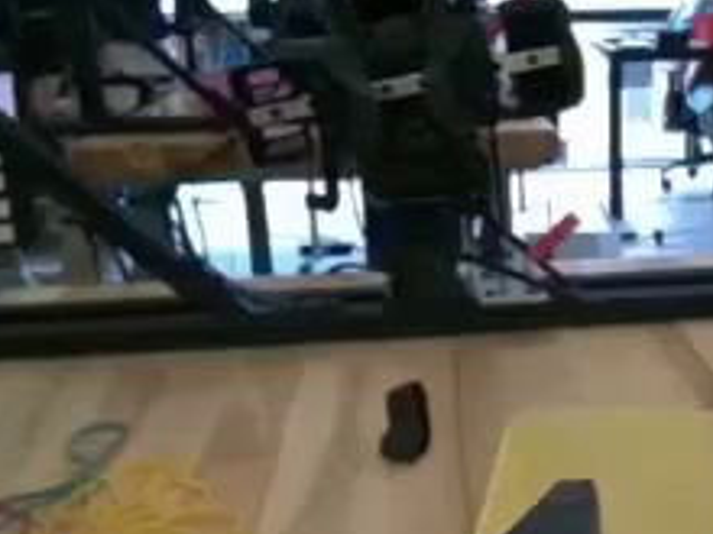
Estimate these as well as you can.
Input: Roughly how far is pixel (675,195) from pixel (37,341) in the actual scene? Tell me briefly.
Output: The 3D distance between pixel (675,195) and pixel (37,341) comes to 154.6 inches.
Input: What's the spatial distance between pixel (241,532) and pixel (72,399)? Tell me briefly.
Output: The straight-line distance between pixel (241,532) and pixel (72,399) is 9.0 inches.
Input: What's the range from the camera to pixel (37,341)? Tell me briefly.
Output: Seen from the camera, pixel (37,341) lies at a depth of 31.1 inches.
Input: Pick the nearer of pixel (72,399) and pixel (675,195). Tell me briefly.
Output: Between pixel (72,399) and pixel (675,195), the lens is nearest to pixel (72,399).
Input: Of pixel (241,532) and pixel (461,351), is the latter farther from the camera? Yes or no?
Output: Yes
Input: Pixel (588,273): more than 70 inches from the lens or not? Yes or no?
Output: No
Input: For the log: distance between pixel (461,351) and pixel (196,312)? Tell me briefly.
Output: The actual distance between pixel (461,351) and pixel (196,312) is close to 7.8 inches.
